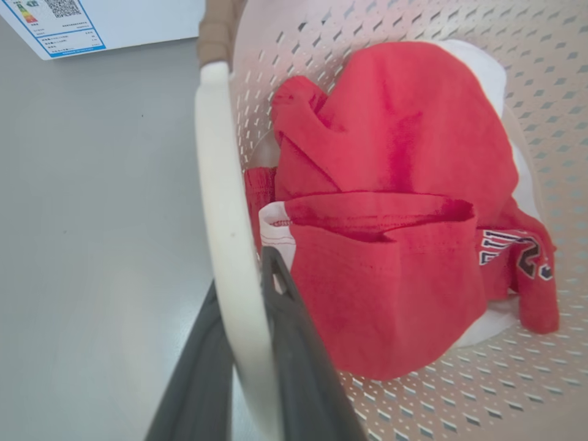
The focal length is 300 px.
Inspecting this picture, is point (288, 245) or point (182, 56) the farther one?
point (182, 56)

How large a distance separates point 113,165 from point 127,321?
0.388ft

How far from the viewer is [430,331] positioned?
17.5 centimetres

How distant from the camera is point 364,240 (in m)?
0.165

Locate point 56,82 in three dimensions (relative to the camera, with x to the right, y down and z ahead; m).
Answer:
(-0.187, -0.108, 0.208)

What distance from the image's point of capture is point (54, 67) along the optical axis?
0.683ft

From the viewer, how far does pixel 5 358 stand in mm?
187

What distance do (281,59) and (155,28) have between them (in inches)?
5.04

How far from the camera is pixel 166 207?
22.0 centimetres

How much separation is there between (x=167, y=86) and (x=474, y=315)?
0.265 m

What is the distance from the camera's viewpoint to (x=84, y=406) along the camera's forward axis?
19.6cm

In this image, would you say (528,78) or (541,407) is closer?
(541,407)

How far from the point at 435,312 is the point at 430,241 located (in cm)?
4.0

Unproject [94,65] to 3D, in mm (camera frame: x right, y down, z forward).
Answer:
(-158, -124, 215)

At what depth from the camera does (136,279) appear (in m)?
0.212

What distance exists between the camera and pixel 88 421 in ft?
0.642

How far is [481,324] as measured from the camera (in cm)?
21.2

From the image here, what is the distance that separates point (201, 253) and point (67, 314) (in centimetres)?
10.7

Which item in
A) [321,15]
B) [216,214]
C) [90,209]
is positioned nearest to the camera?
[216,214]

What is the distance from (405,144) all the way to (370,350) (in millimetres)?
115

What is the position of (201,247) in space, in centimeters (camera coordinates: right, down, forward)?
(-7.0, 2.0, 22.2)

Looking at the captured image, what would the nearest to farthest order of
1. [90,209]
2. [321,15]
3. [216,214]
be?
[216,214], [321,15], [90,209]

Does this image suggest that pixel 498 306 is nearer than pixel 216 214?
No
